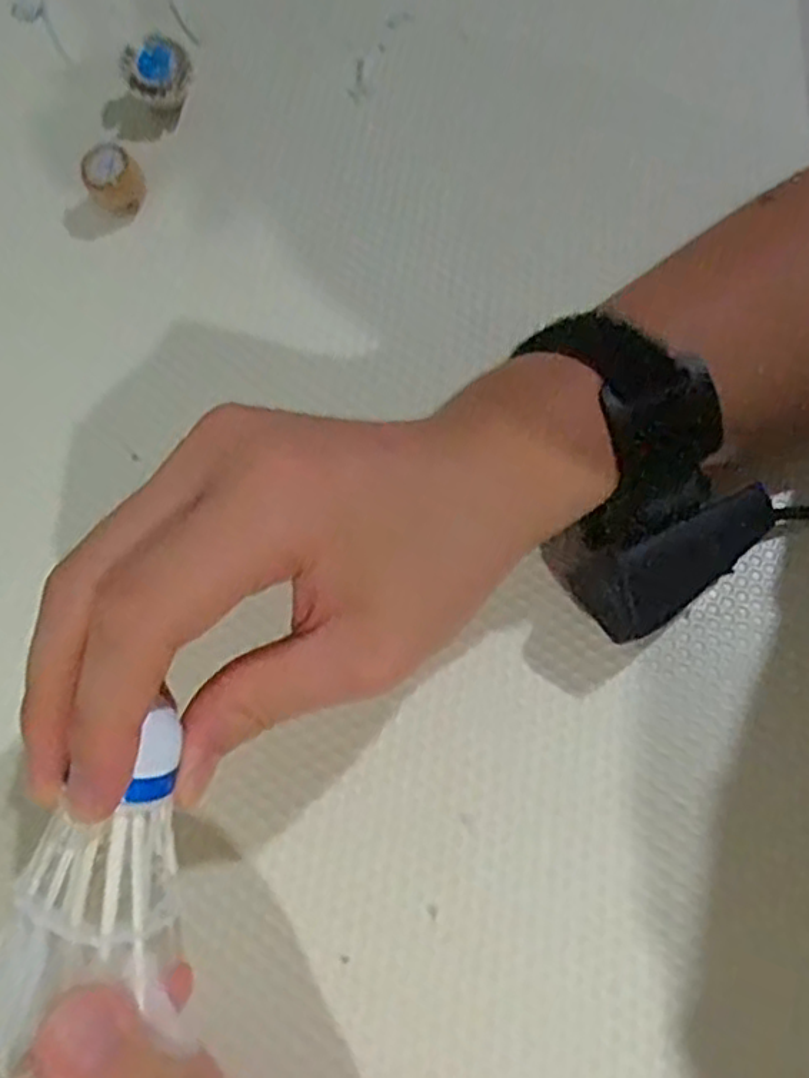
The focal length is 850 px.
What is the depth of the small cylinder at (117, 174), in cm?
37.7
